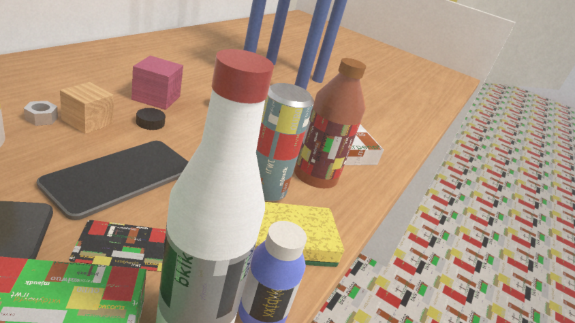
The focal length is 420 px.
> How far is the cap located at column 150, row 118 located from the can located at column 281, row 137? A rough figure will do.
Just about 22 centimetres.
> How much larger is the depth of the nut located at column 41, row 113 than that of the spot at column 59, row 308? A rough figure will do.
Estimated 23 centimetres.
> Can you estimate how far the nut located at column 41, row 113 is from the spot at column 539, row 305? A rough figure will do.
It comes to 178 centimetres.
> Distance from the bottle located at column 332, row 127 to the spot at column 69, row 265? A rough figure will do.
Approximately 31 centimetres.
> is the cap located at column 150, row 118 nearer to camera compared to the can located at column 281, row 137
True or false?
false
